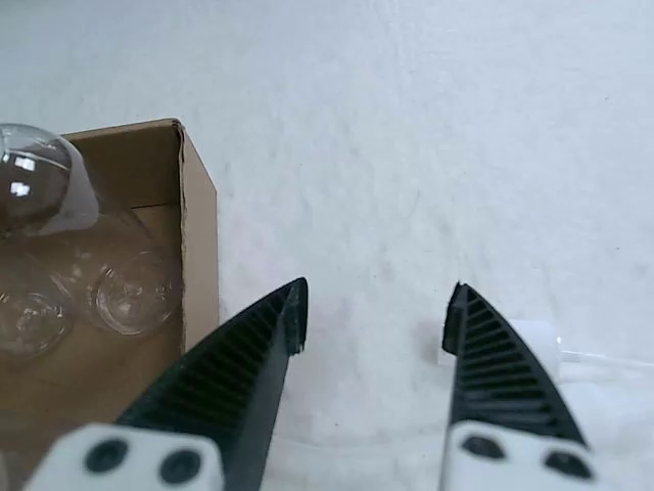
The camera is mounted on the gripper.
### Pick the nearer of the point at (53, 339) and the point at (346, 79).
The point at (53, 339).

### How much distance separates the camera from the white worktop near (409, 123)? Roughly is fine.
About 25cm.

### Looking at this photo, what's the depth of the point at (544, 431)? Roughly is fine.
About 8cm.

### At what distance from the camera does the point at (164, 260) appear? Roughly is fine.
About 22cm.

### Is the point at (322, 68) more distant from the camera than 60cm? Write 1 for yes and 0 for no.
0

